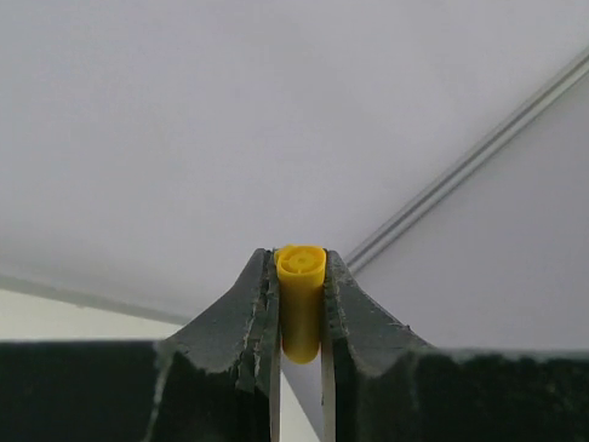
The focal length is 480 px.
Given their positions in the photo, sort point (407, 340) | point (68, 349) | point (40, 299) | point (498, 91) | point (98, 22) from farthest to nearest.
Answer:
point (498, 91) → point (40, 299) → point (98, 22) → point (407, 340) → point (68, 349)

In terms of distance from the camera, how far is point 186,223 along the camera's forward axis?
23.31 inches

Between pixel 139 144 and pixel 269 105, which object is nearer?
pixel 139 144

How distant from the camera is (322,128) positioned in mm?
599

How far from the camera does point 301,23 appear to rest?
0.472 m

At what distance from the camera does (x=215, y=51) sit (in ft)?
1.465

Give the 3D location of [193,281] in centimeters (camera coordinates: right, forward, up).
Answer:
(-14.4, 68.1, -8.6)

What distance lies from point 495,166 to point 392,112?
28.0 cm

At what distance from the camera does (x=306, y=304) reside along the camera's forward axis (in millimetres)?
115

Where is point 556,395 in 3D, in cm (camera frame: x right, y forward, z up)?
(1.7, 3.1, -1.2)

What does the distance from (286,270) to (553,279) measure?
0.726 metres

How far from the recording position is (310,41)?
49.4 centimetres

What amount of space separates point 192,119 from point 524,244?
0.560 metres

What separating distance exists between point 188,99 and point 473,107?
474 millimetres

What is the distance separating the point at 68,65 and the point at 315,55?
248 mm

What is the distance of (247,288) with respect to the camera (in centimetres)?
10.8

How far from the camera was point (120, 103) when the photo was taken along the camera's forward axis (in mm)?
435

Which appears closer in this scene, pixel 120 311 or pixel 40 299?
pixel 40 299

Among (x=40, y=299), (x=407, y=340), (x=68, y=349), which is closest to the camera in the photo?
(x=68, y=349)

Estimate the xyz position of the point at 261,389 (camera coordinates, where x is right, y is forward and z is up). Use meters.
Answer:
(-0.006, 0.087, -0.030)

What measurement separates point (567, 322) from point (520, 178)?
242 millimetres

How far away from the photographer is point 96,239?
53.3cm

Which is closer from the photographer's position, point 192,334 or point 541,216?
point 192,334
